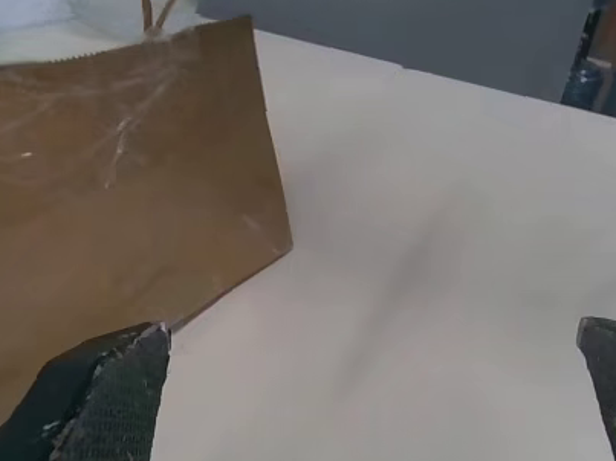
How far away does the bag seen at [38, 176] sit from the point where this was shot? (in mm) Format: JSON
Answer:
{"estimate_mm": 236}
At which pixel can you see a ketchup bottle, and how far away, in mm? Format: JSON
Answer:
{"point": null, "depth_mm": null}
